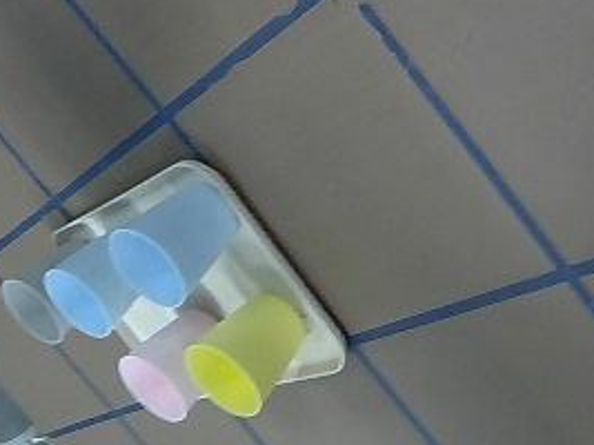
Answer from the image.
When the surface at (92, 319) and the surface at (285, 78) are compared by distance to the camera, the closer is the surface at (285, 78).
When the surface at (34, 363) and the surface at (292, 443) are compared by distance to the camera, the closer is the surface at (292, 443).
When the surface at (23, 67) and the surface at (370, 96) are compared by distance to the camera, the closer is the surface at (370, 96).
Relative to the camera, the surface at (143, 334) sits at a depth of 1.06 meters.
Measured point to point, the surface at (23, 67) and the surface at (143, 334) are 0.31 meters apart.
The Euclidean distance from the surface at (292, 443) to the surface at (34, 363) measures 0.42 meters.
